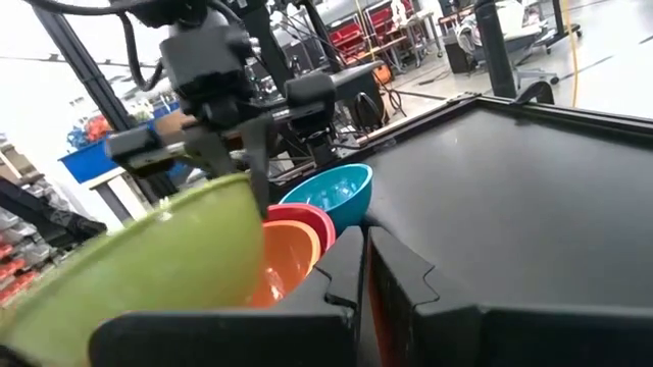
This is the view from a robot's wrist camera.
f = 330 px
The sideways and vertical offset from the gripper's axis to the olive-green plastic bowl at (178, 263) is 91 millimetres left and 46 millimetres down.
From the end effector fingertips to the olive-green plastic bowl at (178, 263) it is 115 millimetres.
